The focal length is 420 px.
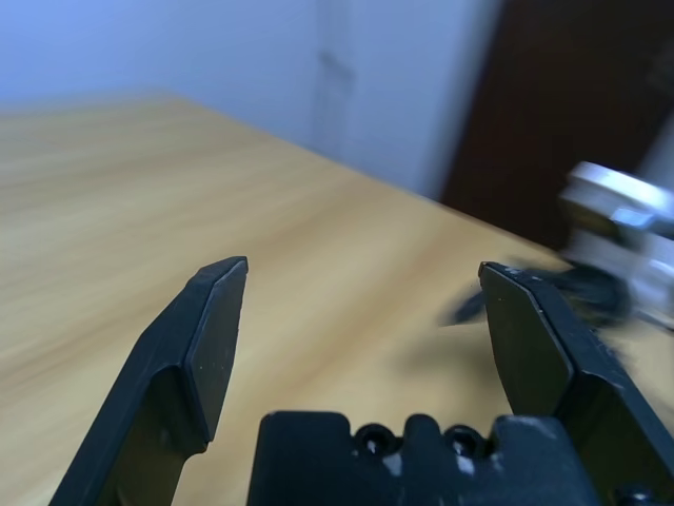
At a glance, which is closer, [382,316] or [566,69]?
[382,316]

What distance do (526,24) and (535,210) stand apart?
1.770 feet

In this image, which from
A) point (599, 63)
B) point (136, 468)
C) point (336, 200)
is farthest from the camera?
point (599, 63)

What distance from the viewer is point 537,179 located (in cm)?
129.0

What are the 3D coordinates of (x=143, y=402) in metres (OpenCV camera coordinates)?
(-0.033, 0.025, 0.070)

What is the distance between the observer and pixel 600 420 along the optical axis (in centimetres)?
7.5

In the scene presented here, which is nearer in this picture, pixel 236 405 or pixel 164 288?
pixel 236 405

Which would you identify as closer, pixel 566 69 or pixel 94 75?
pixel 94 75

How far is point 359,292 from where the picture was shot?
0.503 metres

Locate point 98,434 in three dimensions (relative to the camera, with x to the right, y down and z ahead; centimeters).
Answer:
(-3.7, 2.8, 6.4)

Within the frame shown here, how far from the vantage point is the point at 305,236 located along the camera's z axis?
1.949 ft

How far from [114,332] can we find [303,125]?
1.203 metres

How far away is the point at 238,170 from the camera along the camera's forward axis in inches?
29.83

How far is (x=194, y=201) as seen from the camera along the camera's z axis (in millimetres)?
634

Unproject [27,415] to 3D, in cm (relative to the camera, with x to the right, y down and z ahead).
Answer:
(-23.6, 12.2, 31.4)

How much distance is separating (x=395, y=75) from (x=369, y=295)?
1.082m

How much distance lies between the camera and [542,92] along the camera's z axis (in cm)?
118.7

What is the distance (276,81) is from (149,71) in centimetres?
41.7

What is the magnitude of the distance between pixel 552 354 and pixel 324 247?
1.636 ft

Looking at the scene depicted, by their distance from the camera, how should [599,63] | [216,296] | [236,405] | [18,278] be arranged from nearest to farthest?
1. [216,296]
2. [236,405]
3. [18,278]
4. [599,63]

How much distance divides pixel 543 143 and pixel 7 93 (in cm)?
133.3

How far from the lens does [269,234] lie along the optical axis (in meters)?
0.586

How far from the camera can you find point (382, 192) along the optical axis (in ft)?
2.493
